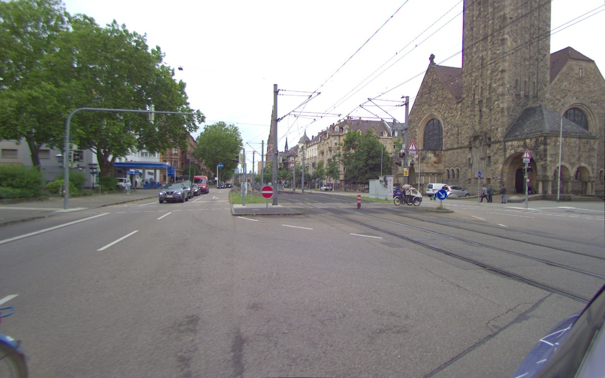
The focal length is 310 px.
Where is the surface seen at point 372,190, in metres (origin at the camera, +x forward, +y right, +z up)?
(30.49, 7.25, -0.45)

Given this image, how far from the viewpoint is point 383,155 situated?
204ft

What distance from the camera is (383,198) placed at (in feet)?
91.5

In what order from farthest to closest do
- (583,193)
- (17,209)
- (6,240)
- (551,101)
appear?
(551,101)
(583,193)
(17,209)
(6,240)

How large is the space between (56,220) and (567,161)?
43125 millimetres

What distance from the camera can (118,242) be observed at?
8118 millimetres

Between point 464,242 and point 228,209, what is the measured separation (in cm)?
1176

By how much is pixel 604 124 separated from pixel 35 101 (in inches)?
2744

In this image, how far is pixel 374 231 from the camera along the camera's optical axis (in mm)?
9581

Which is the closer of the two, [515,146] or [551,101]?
[515,146]

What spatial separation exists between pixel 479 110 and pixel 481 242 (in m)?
40.1

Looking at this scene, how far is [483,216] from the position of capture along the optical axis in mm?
14259

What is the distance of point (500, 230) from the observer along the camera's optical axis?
983cm

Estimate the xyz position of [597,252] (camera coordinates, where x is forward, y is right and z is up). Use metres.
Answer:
(6.84, 6.54, -1.41)

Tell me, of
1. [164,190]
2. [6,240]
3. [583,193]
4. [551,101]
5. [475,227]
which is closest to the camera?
[6,240]

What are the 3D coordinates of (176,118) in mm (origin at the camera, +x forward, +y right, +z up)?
(41843, -16288, 8594)

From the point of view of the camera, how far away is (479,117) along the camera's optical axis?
4126cm

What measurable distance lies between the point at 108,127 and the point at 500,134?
4466 centimetres

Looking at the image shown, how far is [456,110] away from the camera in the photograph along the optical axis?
45.5 m

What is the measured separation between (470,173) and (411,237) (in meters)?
39.9

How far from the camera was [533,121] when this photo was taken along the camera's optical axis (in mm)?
35512

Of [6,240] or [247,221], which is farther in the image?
[247,221]

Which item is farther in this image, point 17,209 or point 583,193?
point 583,193
